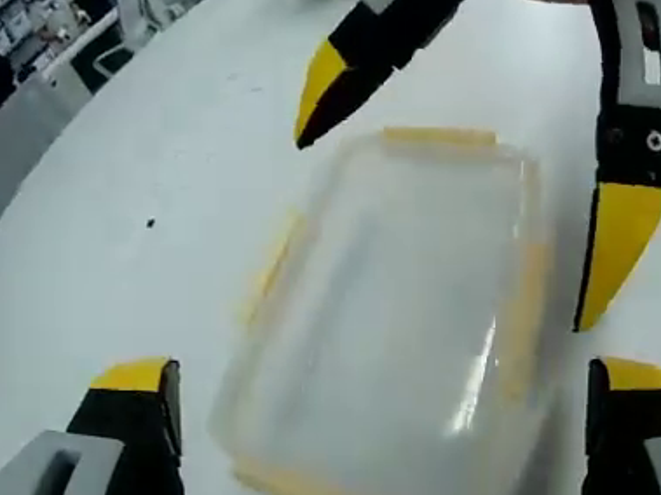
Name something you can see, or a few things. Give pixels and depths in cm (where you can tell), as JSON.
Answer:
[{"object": "clear plastic container", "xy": [386, 345]}, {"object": "white table", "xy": [168, 223], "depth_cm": 34.6}]

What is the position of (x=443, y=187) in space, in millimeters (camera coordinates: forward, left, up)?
(256, -82, 43)

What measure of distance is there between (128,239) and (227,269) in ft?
0.524

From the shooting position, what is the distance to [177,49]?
2.378 feet

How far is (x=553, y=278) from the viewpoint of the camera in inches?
7.53

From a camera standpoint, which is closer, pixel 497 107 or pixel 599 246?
pixel 599 246

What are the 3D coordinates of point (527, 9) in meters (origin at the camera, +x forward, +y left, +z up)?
(0.365, -0.254, 0.315)

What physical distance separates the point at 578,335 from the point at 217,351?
0.230m

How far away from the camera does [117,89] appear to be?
0.737 meters

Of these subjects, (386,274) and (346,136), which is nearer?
(386,274)

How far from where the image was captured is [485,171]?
9.84 inches

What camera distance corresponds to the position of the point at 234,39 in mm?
605

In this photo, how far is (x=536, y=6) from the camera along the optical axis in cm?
36.6

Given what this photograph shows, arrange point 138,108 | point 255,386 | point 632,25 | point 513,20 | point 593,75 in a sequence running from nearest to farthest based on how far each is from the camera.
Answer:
point 632,25, point 255,386, point 593,75, point 513,20, point 138,108

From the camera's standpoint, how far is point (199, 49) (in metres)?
0.650

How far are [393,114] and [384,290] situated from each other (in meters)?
0.176

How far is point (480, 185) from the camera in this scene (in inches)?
9.66

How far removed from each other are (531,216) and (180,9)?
257.3 centimetres
